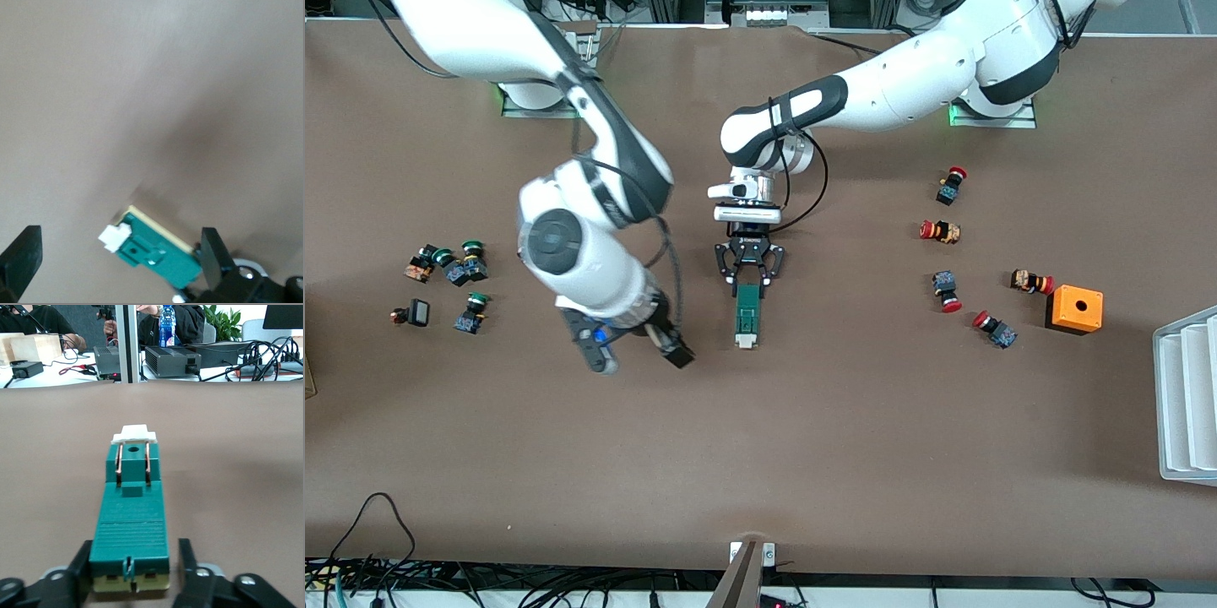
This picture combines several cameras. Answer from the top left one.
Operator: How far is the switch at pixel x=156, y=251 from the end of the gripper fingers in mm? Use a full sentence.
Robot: The switch at pixel x=156, y=251 lies roughly 191 millimeters from the fingertips.
